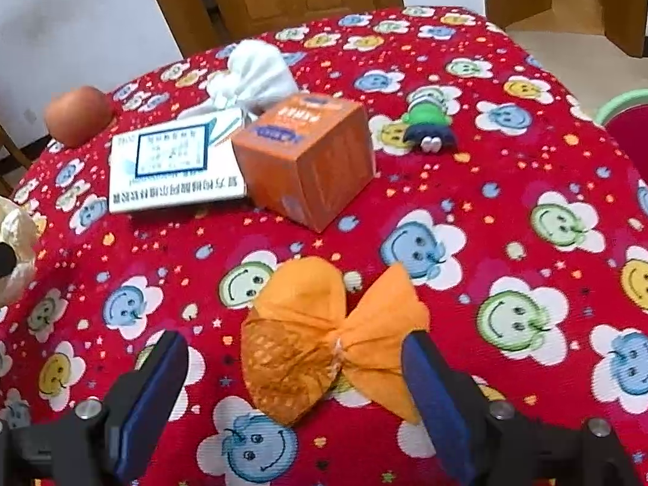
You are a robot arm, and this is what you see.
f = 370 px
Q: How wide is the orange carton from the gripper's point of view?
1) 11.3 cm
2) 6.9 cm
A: 2)
